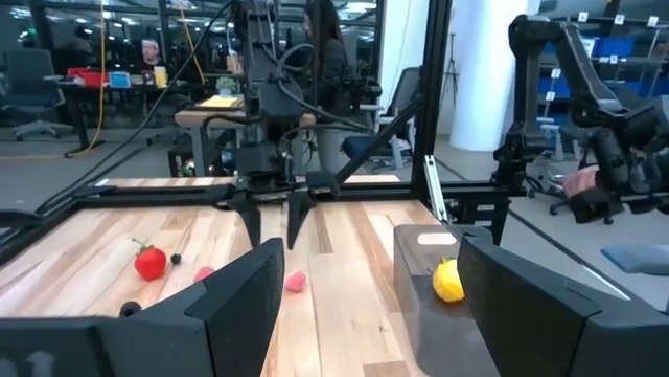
### How far should the hand move laterally to line up with the yellow lemon at pixel 446,284?
12.8cm to the right

### If we only count the gripper's forward direction, how far is the yellow lemon at pixel 446,284 from the fingertips?
approximately 27.0cm

### Work out whether, in its camera frame, the gripper shifts up or down to point straight at the yellow lemon at pixel 446,284.
down

